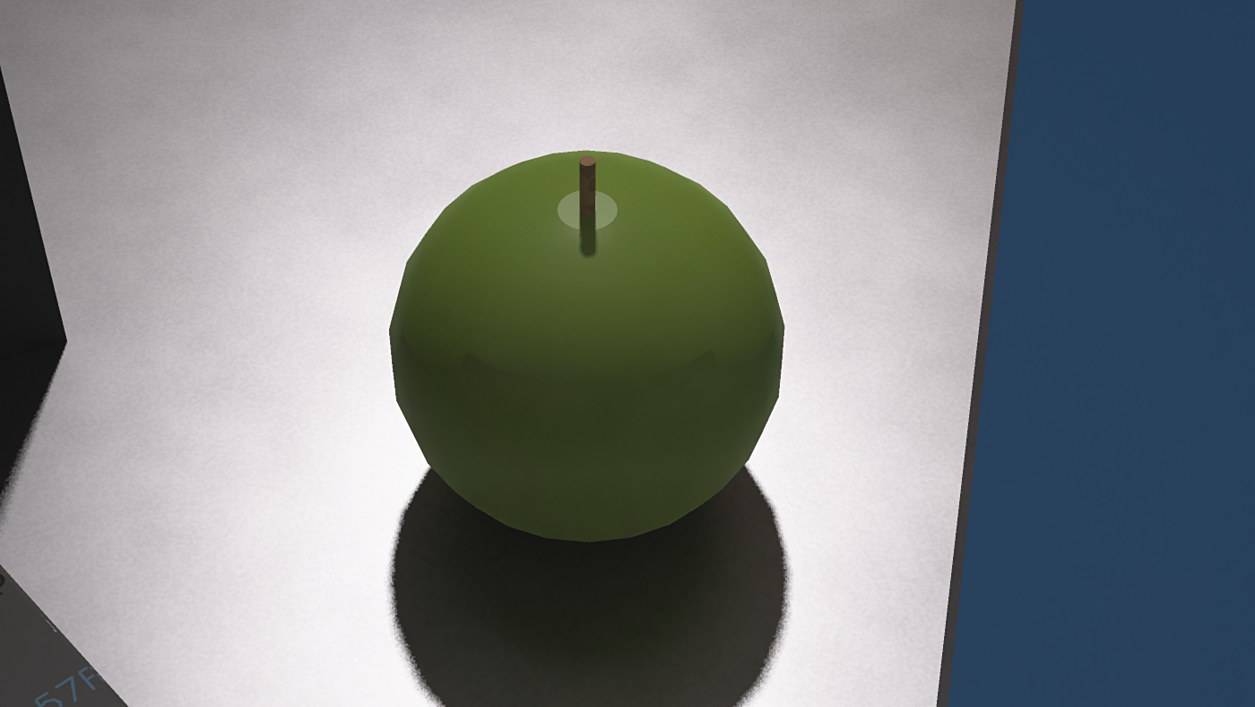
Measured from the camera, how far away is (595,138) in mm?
447

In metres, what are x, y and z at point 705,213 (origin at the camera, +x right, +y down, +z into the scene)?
(0.013, -0.023, 0.348)

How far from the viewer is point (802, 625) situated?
36.0cm

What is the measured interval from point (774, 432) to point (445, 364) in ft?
0.252

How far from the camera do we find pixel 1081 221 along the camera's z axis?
1645mm

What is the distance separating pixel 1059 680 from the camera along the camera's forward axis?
1.346 meters

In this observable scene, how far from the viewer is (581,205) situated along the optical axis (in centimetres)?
33.9

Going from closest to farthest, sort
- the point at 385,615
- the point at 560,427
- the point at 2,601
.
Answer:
the point at 2,601, the point at 560,427, the point at 385,615

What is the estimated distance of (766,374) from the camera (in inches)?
13.72

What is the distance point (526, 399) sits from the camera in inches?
13.08

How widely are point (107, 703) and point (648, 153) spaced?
8.16 inches

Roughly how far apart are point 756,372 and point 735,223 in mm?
26

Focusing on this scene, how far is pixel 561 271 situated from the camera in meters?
0.333

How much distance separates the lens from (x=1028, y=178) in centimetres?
167.8

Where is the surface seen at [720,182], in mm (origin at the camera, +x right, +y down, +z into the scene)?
(19, -35, 438)

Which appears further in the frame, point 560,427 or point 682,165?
point 682,165

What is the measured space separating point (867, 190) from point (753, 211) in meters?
0.024

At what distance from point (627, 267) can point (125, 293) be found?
0.408ft

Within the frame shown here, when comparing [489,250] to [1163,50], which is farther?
[1163,50]

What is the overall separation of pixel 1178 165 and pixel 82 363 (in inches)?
55.30

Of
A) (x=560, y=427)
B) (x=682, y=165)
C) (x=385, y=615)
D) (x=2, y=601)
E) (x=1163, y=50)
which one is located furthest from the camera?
(x=1163, y=50)

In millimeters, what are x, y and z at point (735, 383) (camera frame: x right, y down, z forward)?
(17, 5, 340)
